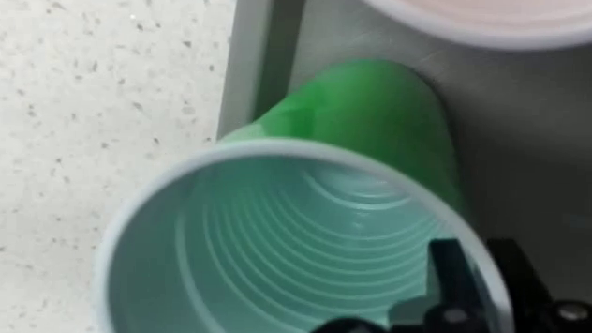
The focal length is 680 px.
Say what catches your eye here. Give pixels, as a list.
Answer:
- green cup [368,102]

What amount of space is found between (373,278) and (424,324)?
0.10 m

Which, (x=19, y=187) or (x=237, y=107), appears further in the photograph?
(x=19, y=187)

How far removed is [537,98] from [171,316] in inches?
5.70

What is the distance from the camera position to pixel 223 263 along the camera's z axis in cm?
20.3

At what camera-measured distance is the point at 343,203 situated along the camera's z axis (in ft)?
0.80

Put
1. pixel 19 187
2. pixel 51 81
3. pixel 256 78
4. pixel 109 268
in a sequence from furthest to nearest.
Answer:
pixel 19 187, pixel 51 81, pixel 256 78, pixel 109 268

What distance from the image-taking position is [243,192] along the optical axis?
8.51 inches

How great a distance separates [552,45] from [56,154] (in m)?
0.22

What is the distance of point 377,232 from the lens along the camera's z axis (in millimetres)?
234

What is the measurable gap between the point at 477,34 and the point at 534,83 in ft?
0.44

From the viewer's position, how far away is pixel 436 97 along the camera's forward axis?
240mm

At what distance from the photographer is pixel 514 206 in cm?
25.7

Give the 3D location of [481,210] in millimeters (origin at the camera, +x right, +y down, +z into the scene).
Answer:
(72, 17, 260)

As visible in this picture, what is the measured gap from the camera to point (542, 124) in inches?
9.49

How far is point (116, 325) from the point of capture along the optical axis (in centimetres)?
16.4

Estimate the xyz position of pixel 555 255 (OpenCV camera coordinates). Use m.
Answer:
(0.103, 0.035, 0.263)

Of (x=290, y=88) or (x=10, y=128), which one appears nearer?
(x=290, y=88)
